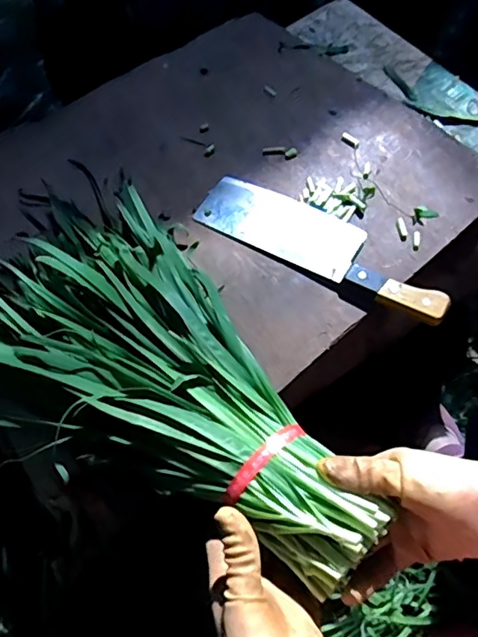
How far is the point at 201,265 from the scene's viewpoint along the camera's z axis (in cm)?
54.2

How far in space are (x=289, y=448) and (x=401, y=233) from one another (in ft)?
0.905

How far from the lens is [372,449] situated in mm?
797

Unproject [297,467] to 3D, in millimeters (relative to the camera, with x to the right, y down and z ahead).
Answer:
(41, 104, 375)

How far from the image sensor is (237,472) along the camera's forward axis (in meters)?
0.384

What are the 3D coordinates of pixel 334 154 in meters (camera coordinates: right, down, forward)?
(0.107, -0.183, 0.602)

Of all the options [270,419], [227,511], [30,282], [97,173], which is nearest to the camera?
[227,511]

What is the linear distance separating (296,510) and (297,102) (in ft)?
1.575

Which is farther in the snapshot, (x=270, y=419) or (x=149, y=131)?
(x=149, y=131)

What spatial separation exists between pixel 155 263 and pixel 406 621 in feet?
1.719

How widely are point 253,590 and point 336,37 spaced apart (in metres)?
0.658

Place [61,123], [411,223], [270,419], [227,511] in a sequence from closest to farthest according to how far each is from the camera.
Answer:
[227,511] → [270,419] → [411,223] → [61,123]

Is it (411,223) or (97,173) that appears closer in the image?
(411,223)

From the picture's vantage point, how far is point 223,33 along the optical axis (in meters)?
0.717

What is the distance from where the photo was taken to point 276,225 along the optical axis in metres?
0.563

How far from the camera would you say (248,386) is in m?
0.413

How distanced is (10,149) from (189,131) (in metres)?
0.224

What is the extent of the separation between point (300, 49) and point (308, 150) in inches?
6.77

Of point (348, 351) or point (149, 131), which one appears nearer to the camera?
point (149, 131)

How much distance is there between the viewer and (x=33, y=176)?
0.617 m

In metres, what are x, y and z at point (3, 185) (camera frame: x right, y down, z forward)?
(-0.269, -0.152, 0.615)

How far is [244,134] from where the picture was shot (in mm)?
624

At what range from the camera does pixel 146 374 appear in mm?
427
